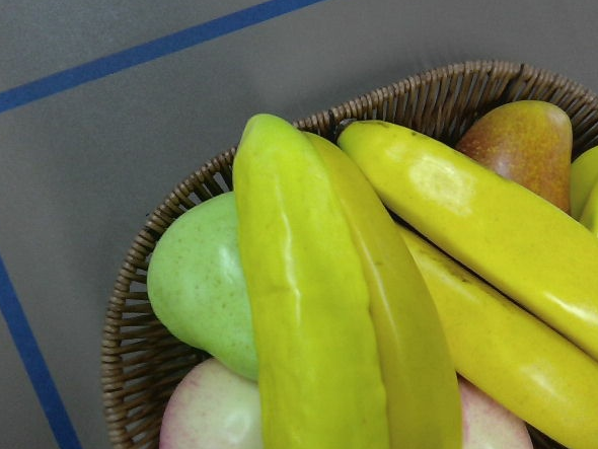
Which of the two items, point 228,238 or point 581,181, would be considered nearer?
point 228,238

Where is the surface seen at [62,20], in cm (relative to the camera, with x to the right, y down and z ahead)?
(-12.8, -11.0, 25.1)

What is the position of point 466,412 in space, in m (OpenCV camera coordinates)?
(0.071, 0.079, 0.197)

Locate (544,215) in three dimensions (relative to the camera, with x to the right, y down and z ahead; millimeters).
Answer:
(97, -4, 186)

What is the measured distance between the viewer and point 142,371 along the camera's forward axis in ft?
0.724

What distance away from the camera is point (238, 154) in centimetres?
17.4

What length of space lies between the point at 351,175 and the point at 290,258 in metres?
0.057

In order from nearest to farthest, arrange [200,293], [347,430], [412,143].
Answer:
[347,430]
[200,293]
[412,143]

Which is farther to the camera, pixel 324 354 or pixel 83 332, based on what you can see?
pixel 83 332

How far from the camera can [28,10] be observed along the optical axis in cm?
24.9

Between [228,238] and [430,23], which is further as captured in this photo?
[430,23]

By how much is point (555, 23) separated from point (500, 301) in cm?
20.7

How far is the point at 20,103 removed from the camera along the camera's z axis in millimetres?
246

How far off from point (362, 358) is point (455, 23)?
0.756ft

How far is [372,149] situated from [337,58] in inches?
3.73

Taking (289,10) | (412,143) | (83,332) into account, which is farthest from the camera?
(289,10)

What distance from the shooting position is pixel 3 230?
0.241 metres

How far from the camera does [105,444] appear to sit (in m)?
0.244

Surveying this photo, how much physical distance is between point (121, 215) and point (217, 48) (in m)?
0.108

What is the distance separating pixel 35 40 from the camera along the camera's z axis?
249 mm

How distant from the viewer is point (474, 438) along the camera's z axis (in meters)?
0.195

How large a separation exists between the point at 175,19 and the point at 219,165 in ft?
0.330

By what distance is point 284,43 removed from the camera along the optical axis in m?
0.270
